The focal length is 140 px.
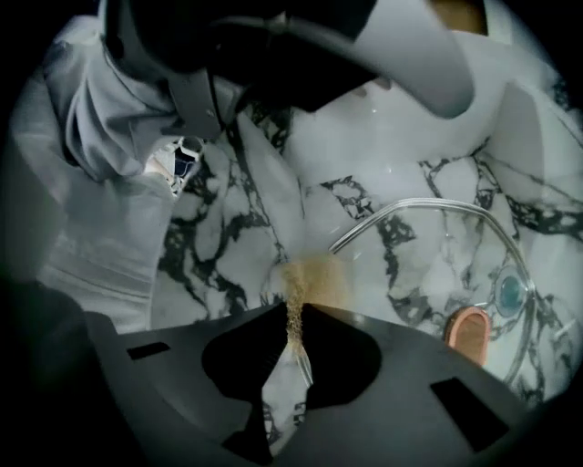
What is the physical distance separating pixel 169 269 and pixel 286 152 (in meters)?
0.191

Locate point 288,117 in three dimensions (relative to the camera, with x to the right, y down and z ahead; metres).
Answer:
(-0.008, -0.138, 0.131)

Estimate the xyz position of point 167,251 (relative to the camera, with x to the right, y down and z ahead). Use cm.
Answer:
(-7.4, 0.9, 6.2)

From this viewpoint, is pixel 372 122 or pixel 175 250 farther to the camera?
pixel 372 122

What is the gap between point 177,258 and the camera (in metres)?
0.067

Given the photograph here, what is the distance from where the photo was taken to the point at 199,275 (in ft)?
0.254

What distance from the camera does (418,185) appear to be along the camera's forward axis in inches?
5.79

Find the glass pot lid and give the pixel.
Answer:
[413, 207]

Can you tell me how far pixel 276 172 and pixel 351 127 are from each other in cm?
11.1

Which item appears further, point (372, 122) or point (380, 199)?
point (380, 199)

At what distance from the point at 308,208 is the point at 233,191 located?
0.142 meters

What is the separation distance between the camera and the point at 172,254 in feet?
0.213

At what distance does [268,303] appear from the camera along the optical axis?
127 millimetres

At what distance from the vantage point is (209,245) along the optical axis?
0.086 meters

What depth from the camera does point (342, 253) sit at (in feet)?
0.576

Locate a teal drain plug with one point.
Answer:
[507,293]

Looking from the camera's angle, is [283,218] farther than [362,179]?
No

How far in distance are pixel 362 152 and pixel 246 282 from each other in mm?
216

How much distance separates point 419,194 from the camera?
14.4cm
